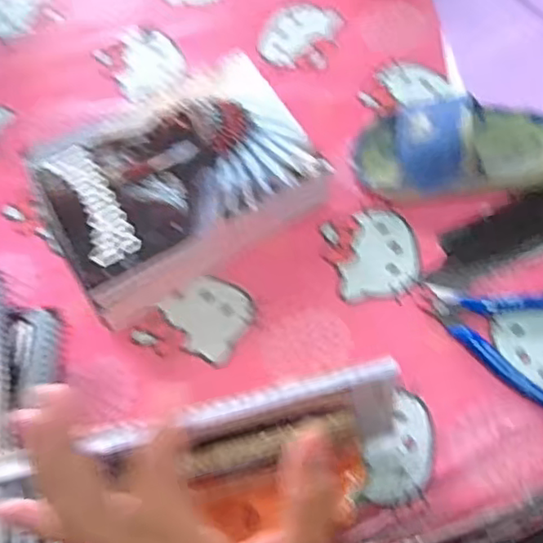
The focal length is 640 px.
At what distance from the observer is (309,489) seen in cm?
26.6

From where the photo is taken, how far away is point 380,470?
0.429 m

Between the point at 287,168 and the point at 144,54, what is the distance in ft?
0.754

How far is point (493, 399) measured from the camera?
1.440 ft

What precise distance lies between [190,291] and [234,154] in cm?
11.3

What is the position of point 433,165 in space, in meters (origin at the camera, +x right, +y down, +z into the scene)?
(0.127, -0.083, 0.491)

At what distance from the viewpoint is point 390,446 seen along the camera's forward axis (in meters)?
0.437

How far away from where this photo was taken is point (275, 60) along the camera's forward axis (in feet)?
2.028

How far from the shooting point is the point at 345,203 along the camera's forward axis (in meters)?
0.529

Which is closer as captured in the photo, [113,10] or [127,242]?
[127,242]

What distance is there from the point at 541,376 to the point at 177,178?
313 mm

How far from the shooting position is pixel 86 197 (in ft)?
1.701

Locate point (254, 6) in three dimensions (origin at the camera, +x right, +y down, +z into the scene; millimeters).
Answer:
(-15, -265, 659)

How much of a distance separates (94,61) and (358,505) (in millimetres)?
478

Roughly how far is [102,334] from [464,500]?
290 mm

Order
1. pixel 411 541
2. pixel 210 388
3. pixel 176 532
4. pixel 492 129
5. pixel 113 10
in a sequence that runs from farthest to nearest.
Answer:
pixel 113 10, pixel 492 129, pixel 210 388, pixel 411 541, pixel 176 532

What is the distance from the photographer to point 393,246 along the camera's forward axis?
0.508 meters

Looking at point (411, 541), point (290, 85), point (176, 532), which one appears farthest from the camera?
point (290, 85)

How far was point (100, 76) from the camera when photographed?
2.110ft

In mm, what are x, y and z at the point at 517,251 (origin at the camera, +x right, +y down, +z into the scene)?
(198, -16, 495)

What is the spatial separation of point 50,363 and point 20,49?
347 millimetres
